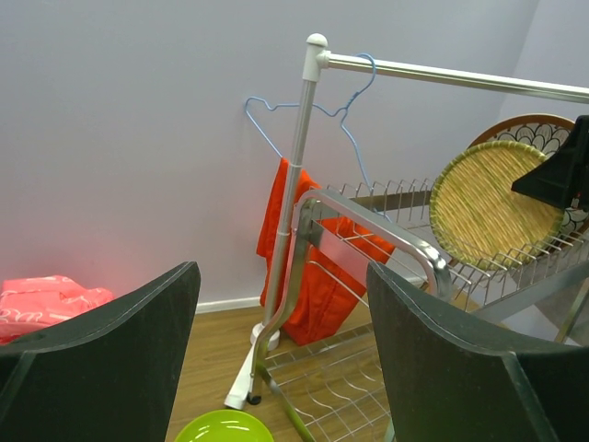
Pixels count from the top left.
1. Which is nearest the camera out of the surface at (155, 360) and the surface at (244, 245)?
The surface at (155, 360).
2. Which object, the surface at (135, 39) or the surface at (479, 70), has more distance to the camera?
The surface at (479, 70).
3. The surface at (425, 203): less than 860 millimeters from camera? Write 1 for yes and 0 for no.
1
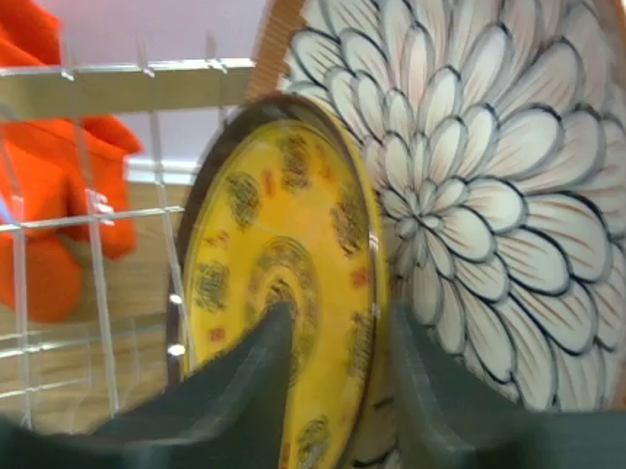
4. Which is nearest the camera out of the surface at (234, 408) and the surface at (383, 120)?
The surface at (234, 408).
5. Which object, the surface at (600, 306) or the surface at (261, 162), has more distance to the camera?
The surface at (261, 162).
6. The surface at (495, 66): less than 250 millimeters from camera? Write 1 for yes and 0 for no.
1
